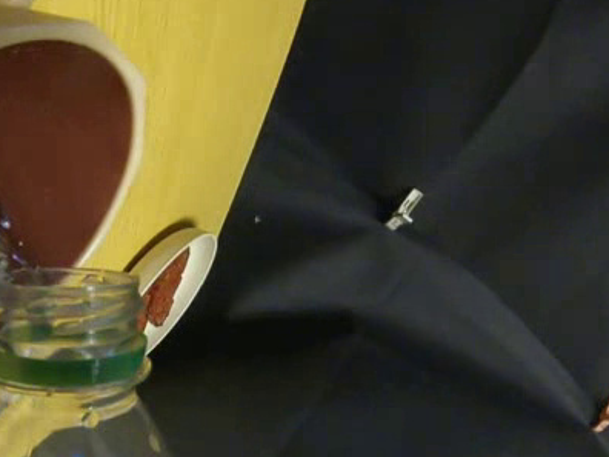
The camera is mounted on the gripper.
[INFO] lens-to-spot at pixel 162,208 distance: 20.3 inches
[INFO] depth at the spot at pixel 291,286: 36.6 inches
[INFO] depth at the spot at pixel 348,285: 38.8 inches
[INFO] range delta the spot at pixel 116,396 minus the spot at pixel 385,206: -37.5 inches
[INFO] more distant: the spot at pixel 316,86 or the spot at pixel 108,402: The spot at pixel 316,86
